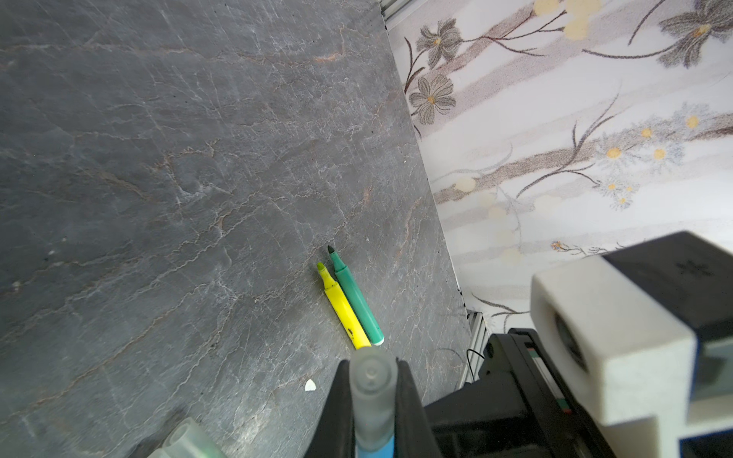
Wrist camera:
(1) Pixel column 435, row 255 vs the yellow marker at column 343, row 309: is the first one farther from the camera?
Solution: yep
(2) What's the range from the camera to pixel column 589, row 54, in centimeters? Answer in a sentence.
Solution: The range from the camera to pixel column 589, row 54 is 45.4 centimeters.
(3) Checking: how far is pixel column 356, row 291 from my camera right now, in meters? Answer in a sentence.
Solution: In camera coordinates, pixel column 356, row 291 has a depth of 0.271 meters.
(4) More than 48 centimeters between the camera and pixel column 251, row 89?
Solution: nope
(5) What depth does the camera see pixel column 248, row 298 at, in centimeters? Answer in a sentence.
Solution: The range from the camera to pixel column 248, row 298 is 19.1 centimeters.
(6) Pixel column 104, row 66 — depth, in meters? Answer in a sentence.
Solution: The z-distance from the camera to pixel column 104, row 66 is 0.150 meters.
